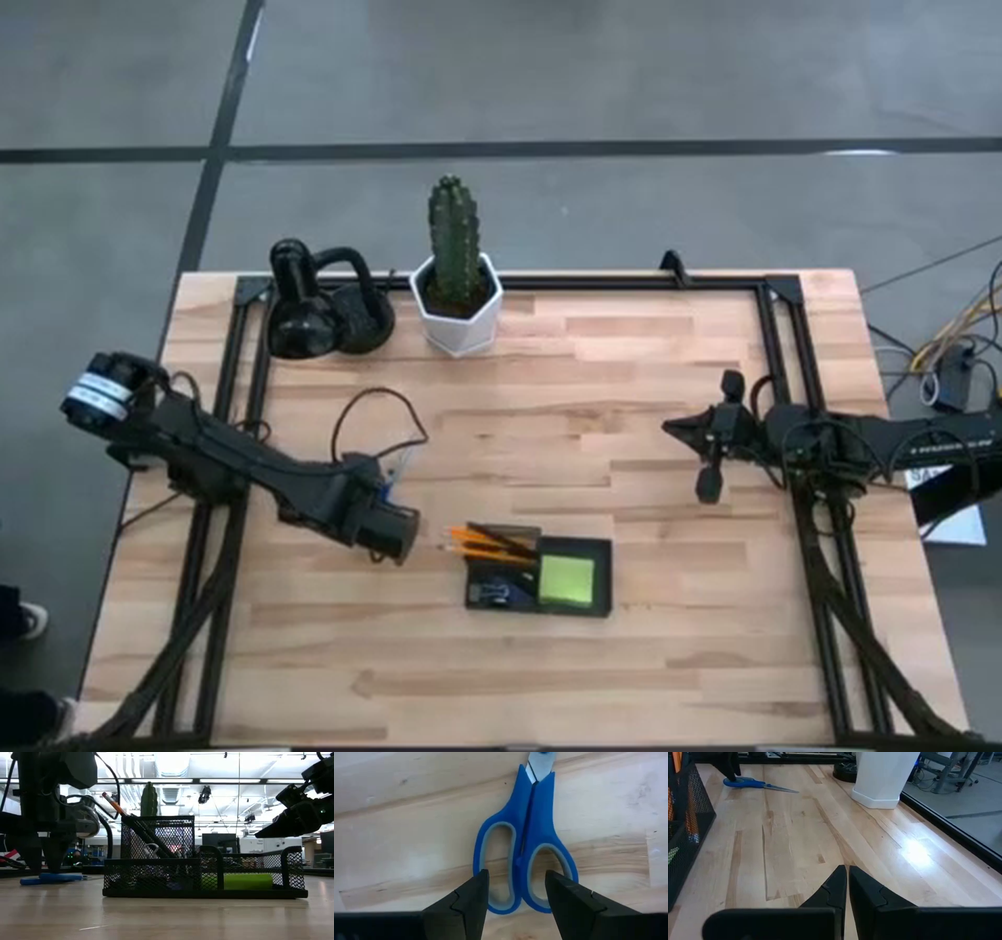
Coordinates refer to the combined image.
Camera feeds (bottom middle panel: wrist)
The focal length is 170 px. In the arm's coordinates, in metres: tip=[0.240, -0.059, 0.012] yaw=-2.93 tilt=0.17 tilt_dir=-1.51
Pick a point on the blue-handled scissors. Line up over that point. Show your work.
Blue-handled scissors: pixel (523, 851)
Spot straight below the gripper: (517, 875)
Gap right in the picture: about 0.003 m
Gap up in the picture: about 0.016 m
Picture right, in the arm's axes = (cos(yaw), sin(yaw)) = (cos(-2.93), sin(-2.93)) = (-0.978, -0.210)
Picture up, in the arm's axes = (-sin(yaw), cos(yaw)) = (0.210, -0.978)
Move = gap right * picture right + gap up * picture up = 0.003 * (-0.978, -0.210) + 0.016 * (0.210, -0.978) = (0.000, -0.016) m
New position = tip + move = (0.240, -0.059) + (0.000, -0.016) = (0.240, -0.075) m
Length of the move = sqrt(0.000^2 + (-0.016)^2) = 0.016 m
Lined up to begin with (within 0.02 m)? 0.016 < 0.02, so yes
